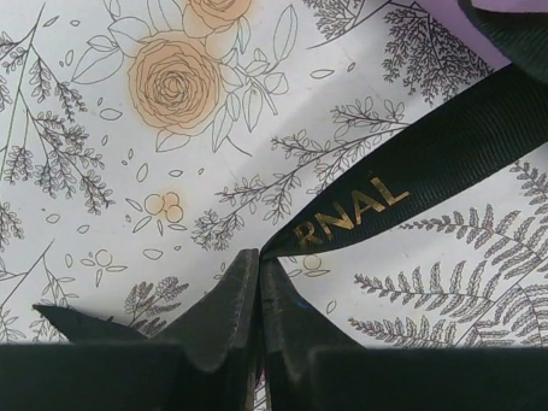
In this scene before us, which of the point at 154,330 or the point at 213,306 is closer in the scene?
the point at 213,306

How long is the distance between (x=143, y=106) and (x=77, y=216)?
0.059 meters

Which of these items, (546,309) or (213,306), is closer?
(213,306)

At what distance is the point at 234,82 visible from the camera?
18.7cm

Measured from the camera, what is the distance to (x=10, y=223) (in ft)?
0.708

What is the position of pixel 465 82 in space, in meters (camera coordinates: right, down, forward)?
(0.070, -0.045, 0.175)

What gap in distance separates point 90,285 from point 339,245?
0.131 metres

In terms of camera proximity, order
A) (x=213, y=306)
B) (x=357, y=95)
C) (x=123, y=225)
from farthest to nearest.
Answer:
(x=123, y=225), (x=357, y=95), (x=213, y=306)

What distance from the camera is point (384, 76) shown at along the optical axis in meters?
0.178

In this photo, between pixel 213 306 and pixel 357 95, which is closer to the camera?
pixel 213 306

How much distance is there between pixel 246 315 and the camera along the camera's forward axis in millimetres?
93

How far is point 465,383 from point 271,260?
103mm

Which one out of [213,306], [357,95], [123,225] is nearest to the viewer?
[213,306]

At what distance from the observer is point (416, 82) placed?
0.581 feet

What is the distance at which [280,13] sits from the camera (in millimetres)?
178

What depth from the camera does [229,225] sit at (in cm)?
20.1

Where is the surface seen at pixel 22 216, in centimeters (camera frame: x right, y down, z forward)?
(-11.6, 0.5, 21.4)

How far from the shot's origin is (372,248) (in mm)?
194

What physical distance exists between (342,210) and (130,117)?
107 mm

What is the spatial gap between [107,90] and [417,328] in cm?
16.3

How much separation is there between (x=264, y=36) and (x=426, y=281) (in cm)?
11.7

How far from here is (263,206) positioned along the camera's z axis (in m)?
0.196

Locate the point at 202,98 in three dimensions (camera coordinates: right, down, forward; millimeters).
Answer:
(-29, -43, 190)
